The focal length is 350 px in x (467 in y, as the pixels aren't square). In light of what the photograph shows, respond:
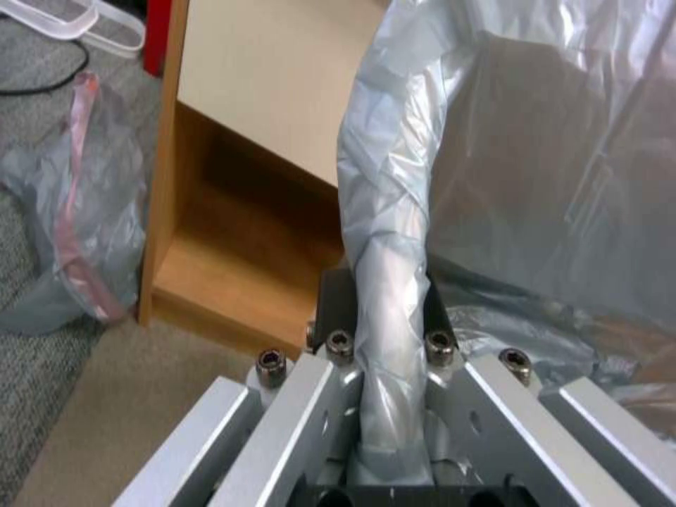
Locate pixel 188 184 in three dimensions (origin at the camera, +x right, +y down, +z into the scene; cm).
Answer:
(-20.7, -7.1, 47.7)

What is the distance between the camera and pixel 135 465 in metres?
0.386

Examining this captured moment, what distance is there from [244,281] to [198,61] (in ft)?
0.861

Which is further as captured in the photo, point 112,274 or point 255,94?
point 112,274

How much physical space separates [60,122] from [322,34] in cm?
55.2

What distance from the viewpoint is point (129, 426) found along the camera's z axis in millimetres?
403

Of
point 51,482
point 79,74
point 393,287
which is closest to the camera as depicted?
point 393,287

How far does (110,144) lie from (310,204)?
340mm

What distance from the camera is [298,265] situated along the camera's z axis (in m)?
0.576

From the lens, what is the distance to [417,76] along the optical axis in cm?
11.4

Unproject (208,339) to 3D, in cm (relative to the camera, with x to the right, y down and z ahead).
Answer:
(-18.8, 9.5, 50.0)

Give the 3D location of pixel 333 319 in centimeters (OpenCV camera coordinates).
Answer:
(-0.1, 1.6, 11.3)

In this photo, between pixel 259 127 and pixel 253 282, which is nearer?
pixel 259 127

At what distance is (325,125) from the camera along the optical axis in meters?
0.321

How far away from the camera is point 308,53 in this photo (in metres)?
0.288

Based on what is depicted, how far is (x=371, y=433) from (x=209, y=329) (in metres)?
0.440

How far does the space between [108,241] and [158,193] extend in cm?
7.1

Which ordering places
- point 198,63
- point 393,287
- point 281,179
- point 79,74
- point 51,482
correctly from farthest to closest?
point 281,179 > point 79,74 > point 51,482 > point 198,63 > point 393,287

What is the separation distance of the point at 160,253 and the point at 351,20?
314mm

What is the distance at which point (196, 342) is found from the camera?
19.30 inches

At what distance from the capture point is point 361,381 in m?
0.098

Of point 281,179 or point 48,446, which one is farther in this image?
point 281,179

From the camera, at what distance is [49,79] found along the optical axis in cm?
62.0
